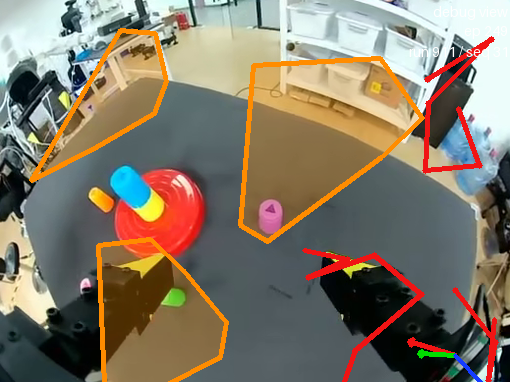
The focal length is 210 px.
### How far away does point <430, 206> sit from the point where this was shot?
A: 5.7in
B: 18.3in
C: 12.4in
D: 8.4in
C

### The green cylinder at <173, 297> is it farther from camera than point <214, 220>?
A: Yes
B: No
B

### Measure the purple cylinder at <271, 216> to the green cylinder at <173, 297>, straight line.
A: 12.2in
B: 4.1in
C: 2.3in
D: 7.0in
D

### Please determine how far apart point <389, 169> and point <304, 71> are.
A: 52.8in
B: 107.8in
A

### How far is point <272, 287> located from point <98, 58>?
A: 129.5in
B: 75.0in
B

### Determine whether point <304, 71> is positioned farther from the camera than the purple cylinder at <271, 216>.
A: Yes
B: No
A

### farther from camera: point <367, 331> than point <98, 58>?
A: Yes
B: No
B

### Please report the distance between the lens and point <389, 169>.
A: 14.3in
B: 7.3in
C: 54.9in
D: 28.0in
A

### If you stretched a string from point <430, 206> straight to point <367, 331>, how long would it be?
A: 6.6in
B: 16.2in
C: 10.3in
B

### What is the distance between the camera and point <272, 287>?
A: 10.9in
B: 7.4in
A

